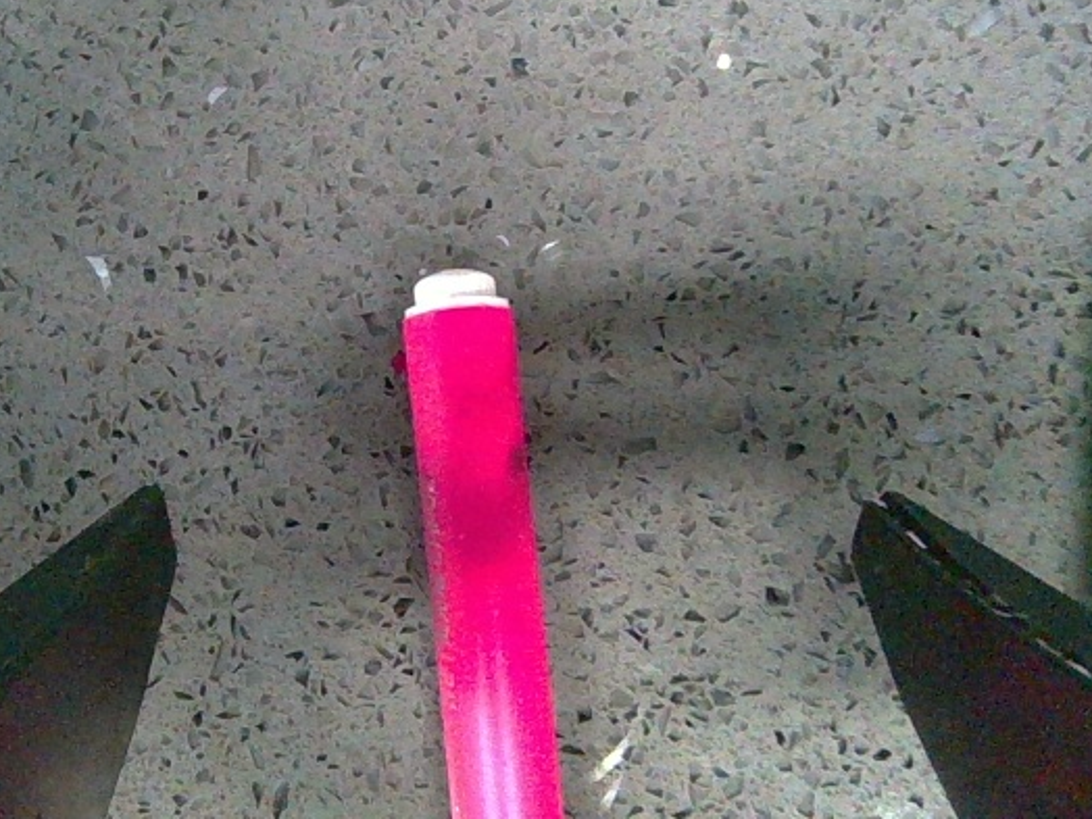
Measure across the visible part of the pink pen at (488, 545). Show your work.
True size ≈ 1.4 cm
Endpoints: (425, 551), (533, 541)
Apparent size = √((533 − 425)² + (551 − 541)²) = 108 px
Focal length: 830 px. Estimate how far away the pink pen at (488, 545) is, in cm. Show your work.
Distance from the camera = focal length × true size ÷ apparent size = 830 × 1.4 ÷ 108 = 10.8 cm
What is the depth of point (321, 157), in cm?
12.8
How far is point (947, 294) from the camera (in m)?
0.116
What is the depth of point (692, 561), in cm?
11.6
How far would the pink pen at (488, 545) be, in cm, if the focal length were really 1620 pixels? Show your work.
Distance from the camera = focal length × true size ÷ apparent size = 1620 × 1.4 ÷ 108 = 21.0 cm
